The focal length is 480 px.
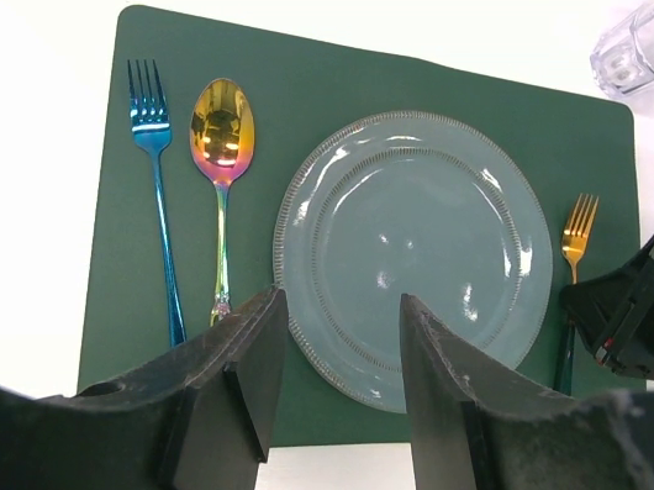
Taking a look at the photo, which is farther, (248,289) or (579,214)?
(579,214)

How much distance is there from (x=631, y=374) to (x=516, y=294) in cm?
9.6

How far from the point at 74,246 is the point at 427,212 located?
9.60 inches

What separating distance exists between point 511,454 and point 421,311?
75 millimetres

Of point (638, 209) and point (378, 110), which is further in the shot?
point (638, 209)

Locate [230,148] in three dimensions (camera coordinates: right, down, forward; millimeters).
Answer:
(-64, -63, 324)

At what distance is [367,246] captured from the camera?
35.3 cm

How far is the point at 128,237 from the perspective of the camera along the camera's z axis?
0.322 meters

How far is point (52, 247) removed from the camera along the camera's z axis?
31.1cm

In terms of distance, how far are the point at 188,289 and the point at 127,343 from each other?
0.050m

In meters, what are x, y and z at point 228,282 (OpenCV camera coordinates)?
(-0.066, 0.025, 0.333)

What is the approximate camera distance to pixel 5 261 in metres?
0.304

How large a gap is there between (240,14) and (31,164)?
176 millimetres

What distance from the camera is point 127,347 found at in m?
0.314

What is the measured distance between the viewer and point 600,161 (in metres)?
0.422

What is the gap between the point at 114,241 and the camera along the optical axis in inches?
12.56

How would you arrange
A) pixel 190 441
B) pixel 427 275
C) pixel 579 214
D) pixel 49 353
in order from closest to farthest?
pixel 190 441
pixel 49 353
pixel 427 275
pixel 579 214

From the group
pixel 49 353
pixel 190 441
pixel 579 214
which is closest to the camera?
pixel 190 441

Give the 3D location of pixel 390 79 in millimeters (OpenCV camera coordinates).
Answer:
(50, -131, 380)

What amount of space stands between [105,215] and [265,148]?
0.377 feet

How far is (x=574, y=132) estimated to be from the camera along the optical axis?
419mm

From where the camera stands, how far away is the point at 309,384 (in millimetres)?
338

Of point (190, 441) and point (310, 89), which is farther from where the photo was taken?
point (310, 89)
